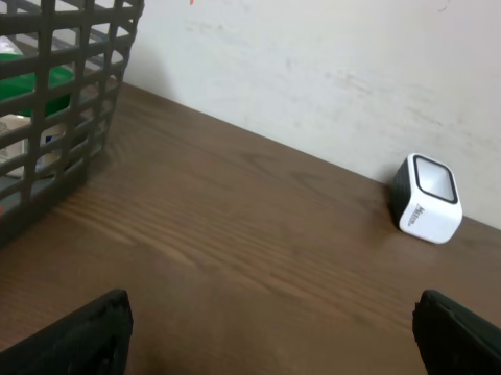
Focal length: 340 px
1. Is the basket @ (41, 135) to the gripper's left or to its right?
left
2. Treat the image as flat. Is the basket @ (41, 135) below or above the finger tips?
above
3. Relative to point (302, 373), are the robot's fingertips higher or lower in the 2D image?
higher
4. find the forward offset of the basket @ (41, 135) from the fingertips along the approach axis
5.8 inches
